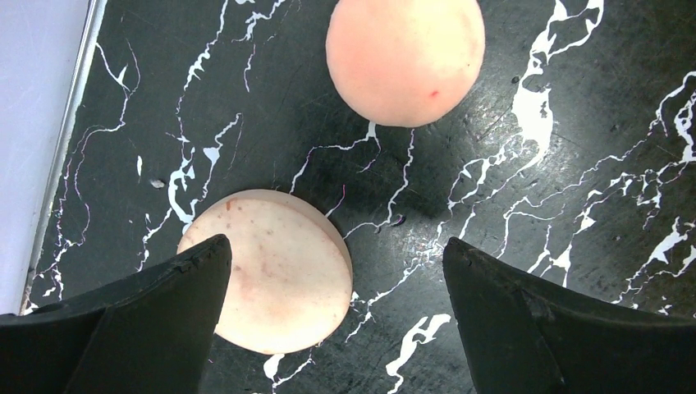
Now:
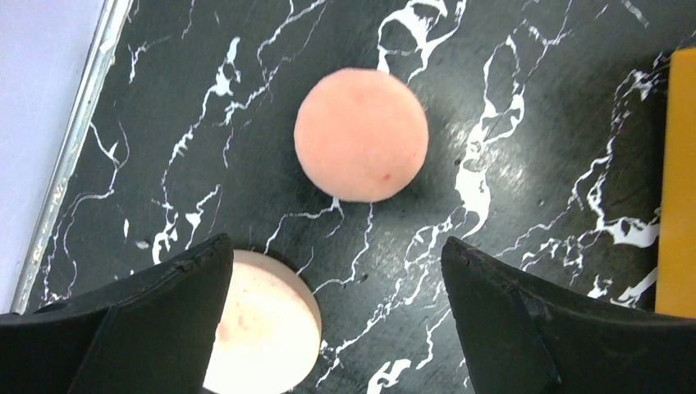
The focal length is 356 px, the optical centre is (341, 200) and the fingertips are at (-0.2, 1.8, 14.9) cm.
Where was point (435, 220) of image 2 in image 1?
[486, 151]
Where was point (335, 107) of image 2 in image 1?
[374, 8]
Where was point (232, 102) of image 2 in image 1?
[254, 12]
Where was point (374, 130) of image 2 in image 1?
[421, 34]
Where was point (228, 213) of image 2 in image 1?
[250, 146]
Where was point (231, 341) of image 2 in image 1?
[253, 291]
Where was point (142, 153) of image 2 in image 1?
[154, 78]
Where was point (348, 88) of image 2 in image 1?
out of view
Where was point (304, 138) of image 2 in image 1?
[337, 49]
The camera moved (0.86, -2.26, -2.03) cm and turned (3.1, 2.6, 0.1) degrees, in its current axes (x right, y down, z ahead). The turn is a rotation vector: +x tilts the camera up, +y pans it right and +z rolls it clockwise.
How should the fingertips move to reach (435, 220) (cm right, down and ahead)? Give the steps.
Match in image 1: (486, 151)
Lens distortion: small
With the camera's turn undone = (486, 151) rotated by (-3.1, -2.6, -0.1) degrees = (467, 171)
Disparity in y = 171 - 220 = -49 px
Pixels from centre = 171 - 200 = -29 px
Depth = (focal length × move down - pixels from centre × move ahead) / disparity = (356 × (-2.26) - (-29) × (-2.03)) / (-49) = (-804.56 - 58.87) / (-49) = -863.43 / (-49) = 17.6 cm
Right of the camera = (x - centre x) × depth / focal length = (435 - 341) × 17.6 / 356 = 4.6 cm
Down from the camera = (y - centre y) × depth / focal length = (220 - 200) × 17.6 / 356 = 1.0 cm
From the fingertips = (right, down, depth) - fingertips = (4.6, 1.0, 17.6) - (-0.2, 1.8, 14.9) = (4.8, -0.8, 2.7) cm
Between the fingers? no
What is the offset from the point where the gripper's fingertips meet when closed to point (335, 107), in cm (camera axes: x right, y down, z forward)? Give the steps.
Match in image 1: (374, 8)
Lens distortion: small
With the camera's turn undone = (374, 8) rotated by (-3.1, -2.6, -0.1) degrees = (357, 33)
Disparity in y = 33 - 107 = -74 px
Pixels from centre = 33 - 200 = -167 px
Depth = (focal length × move down - pixels from centre × move ahead) / disparity = (356 × (-2.26) - (-167) × (-2.03)) / (-74) = (-804.56 - 339.01) / (-74) = -1143.57 / (-74) = 15.5 cm
Right of the camera = (x - centre x) × depth / focal length = (335 - 341) × 15.5 / 356 = -0.3 cm
Down from the camera = (y - centre y) × depth / focal length = (107 - 200) × 15.5 / 356 = -4.0 cm
From the fingertips = (right, down, depth) - fingertips = (-0.3, -4.0, 15.5) - (-0.2, 1.8, 14.9) = (-0.1, -5.8, 0.6) cm
Between the fingers? no
